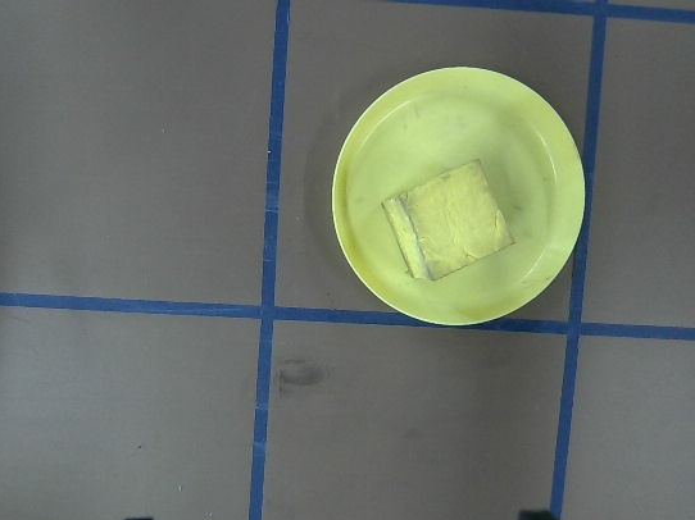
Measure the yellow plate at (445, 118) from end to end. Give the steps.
True size ≈ 18.6 cm
Opposite edges: (458, 68), (458, 323)
Size in the image = 323 - 68 = 255 px
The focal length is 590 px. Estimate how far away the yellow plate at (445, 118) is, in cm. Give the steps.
Depth = focal length · true size / size in the image = 590 · 18.6 / 255 = 43.0 cm
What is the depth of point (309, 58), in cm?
43.9
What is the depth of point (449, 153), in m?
0.446
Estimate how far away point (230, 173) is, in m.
0.445
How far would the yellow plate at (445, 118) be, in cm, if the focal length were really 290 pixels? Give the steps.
Depth = focal length · true size / size in the image = 290 · 18.6 / 255 = 21.2 cm
